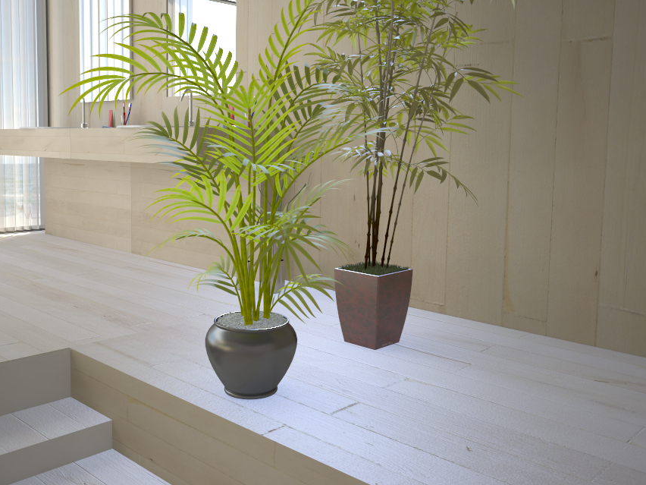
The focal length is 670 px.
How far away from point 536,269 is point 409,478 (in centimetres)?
134

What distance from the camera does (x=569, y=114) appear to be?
7.94 ft

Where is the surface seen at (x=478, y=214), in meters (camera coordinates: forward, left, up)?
(2.71, -0.62, 0.11)

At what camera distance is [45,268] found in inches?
146

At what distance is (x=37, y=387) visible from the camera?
2.22 meters

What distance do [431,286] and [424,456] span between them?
1.39m

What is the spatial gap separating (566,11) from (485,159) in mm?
614

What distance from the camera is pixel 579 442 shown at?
1647 mm

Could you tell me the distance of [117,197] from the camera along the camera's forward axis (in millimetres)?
4313

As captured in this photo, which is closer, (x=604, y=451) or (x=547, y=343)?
(x=604, y=451)

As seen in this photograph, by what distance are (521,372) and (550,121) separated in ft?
3.08

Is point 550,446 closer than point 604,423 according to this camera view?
Yes

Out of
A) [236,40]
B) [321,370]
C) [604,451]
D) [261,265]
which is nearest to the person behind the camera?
[604,451]

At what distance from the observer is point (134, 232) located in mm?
4207

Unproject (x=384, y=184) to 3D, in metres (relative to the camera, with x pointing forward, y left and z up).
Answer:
(3.02, -0.27, 0.26)

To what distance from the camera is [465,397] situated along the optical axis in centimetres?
192

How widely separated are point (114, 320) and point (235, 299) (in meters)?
0.59

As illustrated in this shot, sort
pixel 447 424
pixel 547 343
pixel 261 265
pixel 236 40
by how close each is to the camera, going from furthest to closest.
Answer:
pixel 236 40, pixel 547 343, pixel 261 265, pixel 447 424

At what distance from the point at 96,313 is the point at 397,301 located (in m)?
1.25

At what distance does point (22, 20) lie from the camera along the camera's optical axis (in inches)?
190

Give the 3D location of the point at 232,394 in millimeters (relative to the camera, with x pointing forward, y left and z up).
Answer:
(1868, 250, -416)

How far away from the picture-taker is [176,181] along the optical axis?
386cm

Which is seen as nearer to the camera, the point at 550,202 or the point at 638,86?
the point at 638,86
